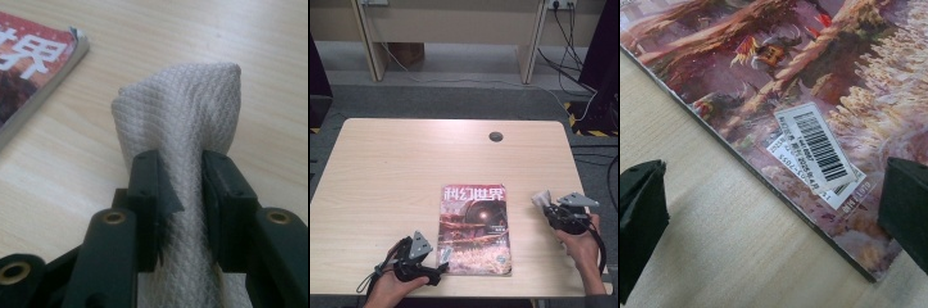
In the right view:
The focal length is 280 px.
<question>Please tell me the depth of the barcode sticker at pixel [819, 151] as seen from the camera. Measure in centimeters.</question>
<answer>Its depth is about 11.4 cm.</answer>
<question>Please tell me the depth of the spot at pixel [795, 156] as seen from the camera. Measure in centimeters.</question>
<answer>Its depth is about 11.2 cm.</answer>
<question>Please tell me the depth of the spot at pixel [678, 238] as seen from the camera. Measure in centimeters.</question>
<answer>Its depth is about 9.9 cm.</answer>
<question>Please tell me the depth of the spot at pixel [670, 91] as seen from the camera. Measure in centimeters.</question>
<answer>Its depth is about 12.4 cm.</answer>
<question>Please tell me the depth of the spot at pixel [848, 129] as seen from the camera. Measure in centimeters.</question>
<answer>Its depth is about 12.1 cm.</answer>
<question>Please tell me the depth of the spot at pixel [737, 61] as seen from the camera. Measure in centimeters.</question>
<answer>Its depth is about 13.5 cm.</answer>
